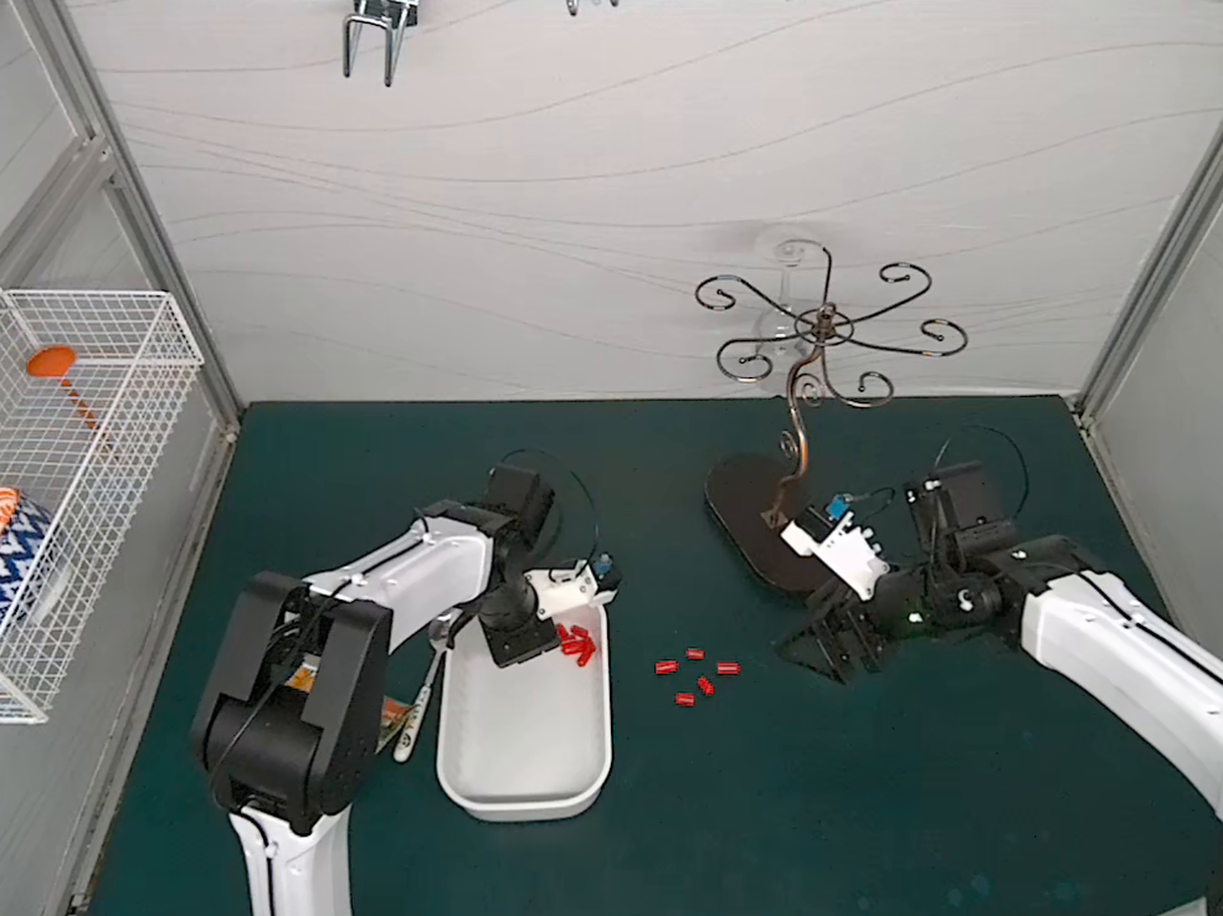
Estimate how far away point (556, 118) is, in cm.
95.0
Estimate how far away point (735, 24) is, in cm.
88.0
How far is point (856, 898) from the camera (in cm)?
83.4
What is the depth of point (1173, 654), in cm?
53.6
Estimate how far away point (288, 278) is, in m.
1.104
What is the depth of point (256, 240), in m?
1.068
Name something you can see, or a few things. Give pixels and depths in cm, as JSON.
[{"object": "orange spoon in basket", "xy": [56, 361], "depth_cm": 80.9}, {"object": "metal spoon", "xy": [401, 749], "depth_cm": 91.6}]
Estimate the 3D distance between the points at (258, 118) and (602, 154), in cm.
36.2
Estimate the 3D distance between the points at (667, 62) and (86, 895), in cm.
97.1
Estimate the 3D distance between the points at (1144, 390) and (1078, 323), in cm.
13.8
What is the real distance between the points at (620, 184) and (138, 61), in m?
0.500
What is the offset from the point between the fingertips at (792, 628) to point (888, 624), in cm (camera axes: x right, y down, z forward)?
6.2, -1.8, -9.6
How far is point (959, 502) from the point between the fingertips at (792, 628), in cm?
22.2
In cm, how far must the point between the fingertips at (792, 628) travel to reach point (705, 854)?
23.4
